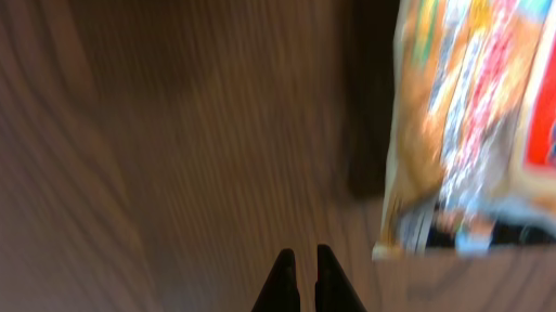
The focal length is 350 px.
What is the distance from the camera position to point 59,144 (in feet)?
0.75

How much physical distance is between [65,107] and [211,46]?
0.340 feet

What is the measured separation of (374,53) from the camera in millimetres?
160

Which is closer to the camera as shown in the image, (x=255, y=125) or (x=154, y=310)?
(x=255, y=125)

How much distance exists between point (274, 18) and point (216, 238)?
14.5 centimetres

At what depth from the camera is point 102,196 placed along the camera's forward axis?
0.24 meters

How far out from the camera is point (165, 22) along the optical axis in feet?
0.58

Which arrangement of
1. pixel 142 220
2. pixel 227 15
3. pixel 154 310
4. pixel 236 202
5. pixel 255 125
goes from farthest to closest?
pixel 154 310, pixel 142 220, pixel 236 202, pixel 255 125, pixel 227 15

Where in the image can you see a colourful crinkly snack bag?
(495, 96)

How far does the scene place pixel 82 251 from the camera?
272 mm

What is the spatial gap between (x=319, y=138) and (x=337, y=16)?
6.1 centimetres

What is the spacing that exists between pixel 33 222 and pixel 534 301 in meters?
0.34

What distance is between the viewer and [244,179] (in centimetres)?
20.8

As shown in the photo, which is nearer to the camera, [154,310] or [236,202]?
[236,202]

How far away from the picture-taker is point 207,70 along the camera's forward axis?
0.18 metres

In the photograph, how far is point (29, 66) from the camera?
0.675 ft

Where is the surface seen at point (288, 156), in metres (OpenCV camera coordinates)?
(0.006, 0.000, 0.195)

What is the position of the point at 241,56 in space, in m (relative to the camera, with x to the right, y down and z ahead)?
(-0.018, -0.049, 0.175)
